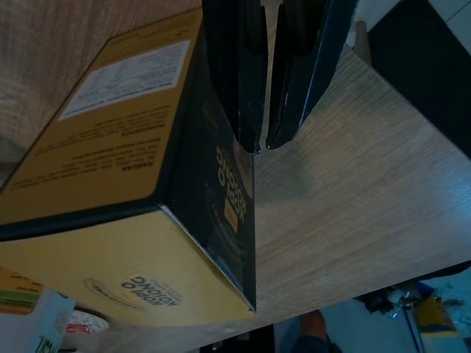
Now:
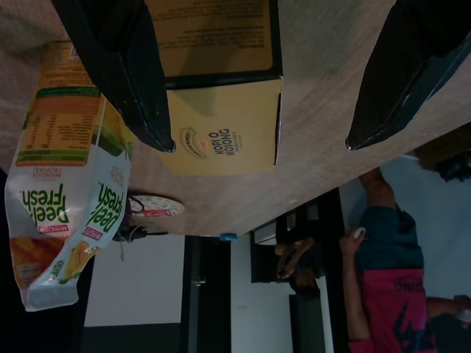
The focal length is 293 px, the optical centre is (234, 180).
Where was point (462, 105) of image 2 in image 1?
[391, 270]
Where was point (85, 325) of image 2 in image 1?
out of view
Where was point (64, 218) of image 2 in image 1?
out of view
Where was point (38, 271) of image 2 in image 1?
out of view
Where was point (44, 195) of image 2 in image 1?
out of view
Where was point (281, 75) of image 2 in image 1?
moved
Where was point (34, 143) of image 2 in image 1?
out of view
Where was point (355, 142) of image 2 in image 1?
on the gripper
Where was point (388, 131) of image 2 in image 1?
on the gripper
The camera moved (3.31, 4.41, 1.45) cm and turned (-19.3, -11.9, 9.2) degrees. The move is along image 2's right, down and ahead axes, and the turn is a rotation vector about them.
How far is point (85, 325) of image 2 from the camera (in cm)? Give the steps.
Same point in image 1: out of view, so can't triangulate
Depth: about 92.3 cm
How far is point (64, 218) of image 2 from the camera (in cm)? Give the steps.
Same point in image 1: out of view, so can't triangulate
Depth: about 21.1 cm
